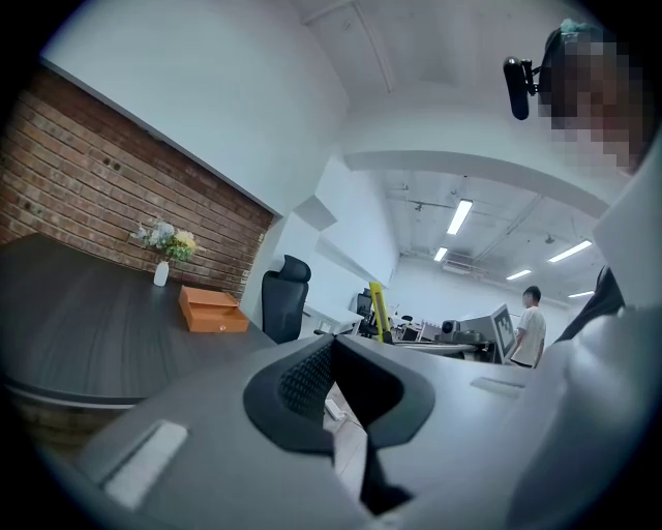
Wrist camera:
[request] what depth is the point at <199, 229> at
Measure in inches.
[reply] 29.7 in
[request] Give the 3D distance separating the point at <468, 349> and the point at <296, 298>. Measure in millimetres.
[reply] 1152 mm
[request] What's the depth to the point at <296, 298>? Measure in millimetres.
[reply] 1182 mm
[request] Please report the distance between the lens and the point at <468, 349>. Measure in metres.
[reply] 0.128 m
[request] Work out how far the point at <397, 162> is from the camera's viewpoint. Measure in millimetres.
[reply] 1055 mm
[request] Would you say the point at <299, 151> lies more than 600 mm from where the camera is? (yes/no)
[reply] yes
